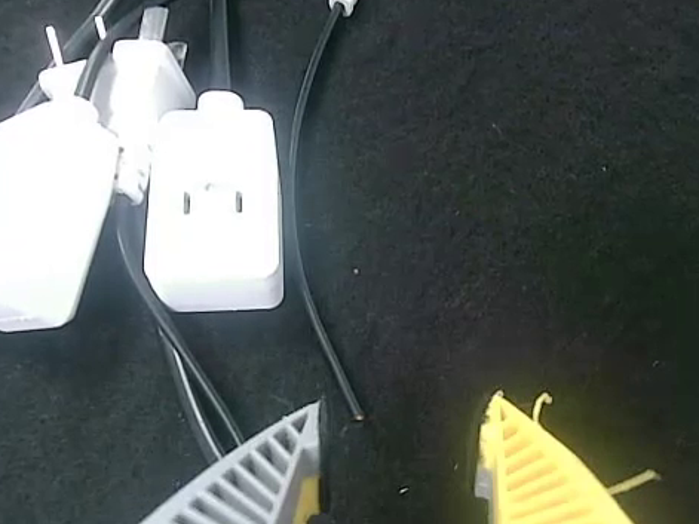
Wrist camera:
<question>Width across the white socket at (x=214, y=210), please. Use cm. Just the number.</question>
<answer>3.1</answer>
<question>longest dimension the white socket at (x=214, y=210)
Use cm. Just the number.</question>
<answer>5.8</answer>
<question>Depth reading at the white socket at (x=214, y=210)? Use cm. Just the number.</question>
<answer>15.9</answer>
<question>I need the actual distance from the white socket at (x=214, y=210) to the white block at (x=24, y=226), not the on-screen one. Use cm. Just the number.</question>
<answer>4.1</answer>
